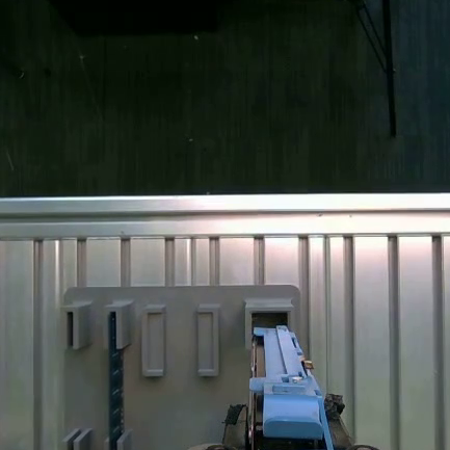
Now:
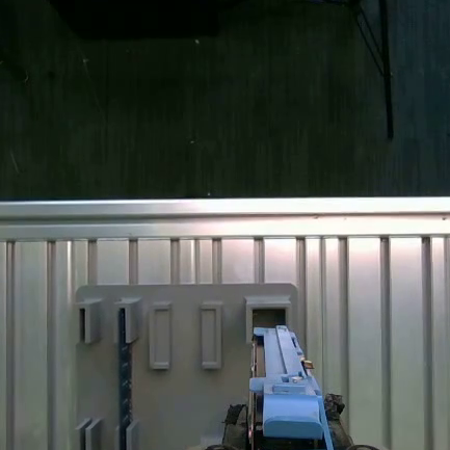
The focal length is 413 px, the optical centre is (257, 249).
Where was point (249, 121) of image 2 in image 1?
[249, 118]
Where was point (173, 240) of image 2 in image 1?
[167, 239]
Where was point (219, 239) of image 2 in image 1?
[217, 238]
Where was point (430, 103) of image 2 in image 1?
[433, 100]
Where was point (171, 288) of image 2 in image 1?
[166, 290]
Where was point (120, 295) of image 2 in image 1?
[111, 298]
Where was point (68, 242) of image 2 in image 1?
[56, 241]
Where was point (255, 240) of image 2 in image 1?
[255, 239]
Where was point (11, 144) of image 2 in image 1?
[7, 143]
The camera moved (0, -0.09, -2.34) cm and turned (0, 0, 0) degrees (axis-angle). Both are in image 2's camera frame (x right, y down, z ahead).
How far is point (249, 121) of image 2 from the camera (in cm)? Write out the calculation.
Same point in image 1: (249, 118)
Lens distortion: small
Corrected for the turn = (249, 118) rotated by (0, 0, 0) degrees = (249, 118)
Parallax in y = 118 - 121 = -3 px, too small to triangulate
Depth ≈ 121.3 cm
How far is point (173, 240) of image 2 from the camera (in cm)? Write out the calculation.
Same point in image 1: (167, 239)
Lens distortion: small
Corrected for the turn = (167, 239) rotated by (0, 0, 0) degrees = (167, 239)
Parallax in x = 167 - 173 = -6 px, too small to triangulate
Depth ≈ 39.0 cm
